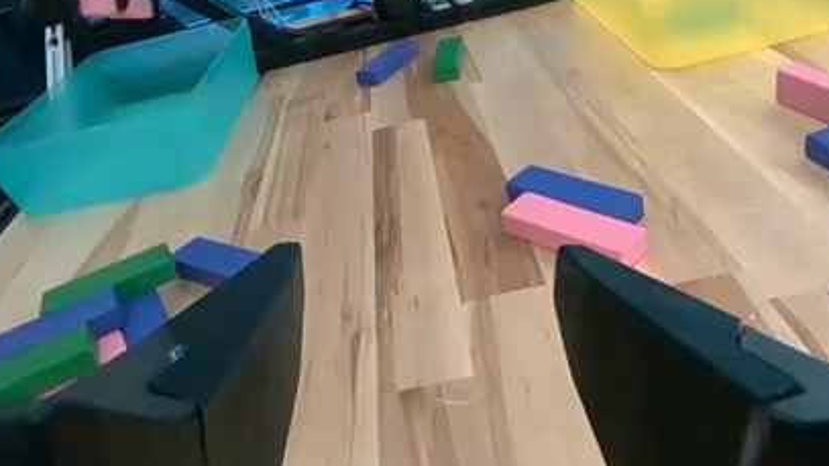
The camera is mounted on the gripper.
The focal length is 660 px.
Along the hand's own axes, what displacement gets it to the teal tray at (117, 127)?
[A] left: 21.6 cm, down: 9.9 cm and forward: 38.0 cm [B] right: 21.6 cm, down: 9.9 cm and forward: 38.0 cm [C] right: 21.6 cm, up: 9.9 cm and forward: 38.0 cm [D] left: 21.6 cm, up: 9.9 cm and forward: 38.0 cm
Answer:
A
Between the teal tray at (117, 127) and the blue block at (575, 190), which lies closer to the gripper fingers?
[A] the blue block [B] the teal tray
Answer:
A
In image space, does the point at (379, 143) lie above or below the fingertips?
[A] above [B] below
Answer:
A
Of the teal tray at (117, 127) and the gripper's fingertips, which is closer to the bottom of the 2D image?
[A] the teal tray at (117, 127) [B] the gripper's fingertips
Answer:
B
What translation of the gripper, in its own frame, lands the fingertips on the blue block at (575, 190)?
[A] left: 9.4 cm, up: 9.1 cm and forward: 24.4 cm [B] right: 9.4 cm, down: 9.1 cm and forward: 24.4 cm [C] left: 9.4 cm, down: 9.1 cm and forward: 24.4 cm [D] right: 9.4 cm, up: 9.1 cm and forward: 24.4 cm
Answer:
B
